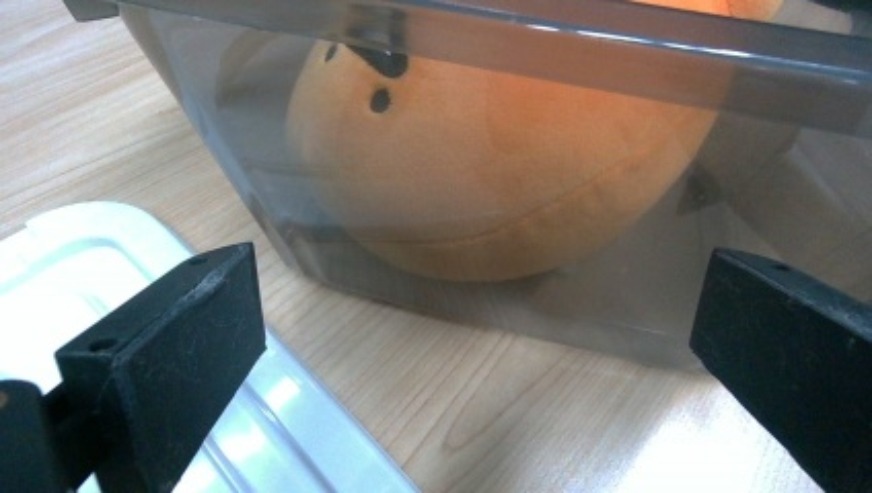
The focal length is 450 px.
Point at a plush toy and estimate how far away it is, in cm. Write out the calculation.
Location: (482, 169)
Opposite edges: (290, 142), (647, 207)
Size in the image = sqrt((647 - 290)^2 + (207 - 142)^2) = 363 px
Actual size ≈ 7.7 cm
Distance from the camera = focal length * actual size / size in the image = 450 * 7.7 / 363 = 9.5 cm
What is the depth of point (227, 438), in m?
0.147
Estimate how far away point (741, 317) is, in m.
0.079
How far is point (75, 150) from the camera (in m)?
0.223
